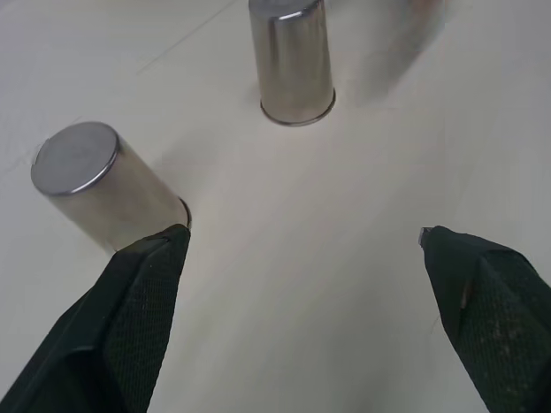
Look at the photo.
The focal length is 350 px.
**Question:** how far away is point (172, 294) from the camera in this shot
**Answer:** Approximately 8.6 cm

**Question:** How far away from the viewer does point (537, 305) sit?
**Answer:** Approximately 6.0 cm

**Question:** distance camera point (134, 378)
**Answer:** Approximately 6.4 cm

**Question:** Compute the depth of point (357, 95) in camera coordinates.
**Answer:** Approximately 26.0 cm

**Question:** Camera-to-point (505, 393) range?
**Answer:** Approximately 6.4 cm

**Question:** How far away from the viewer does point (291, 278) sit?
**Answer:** Approximately 19.7 cm

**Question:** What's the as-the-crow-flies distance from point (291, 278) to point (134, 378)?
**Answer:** Approximately 13.7 cm

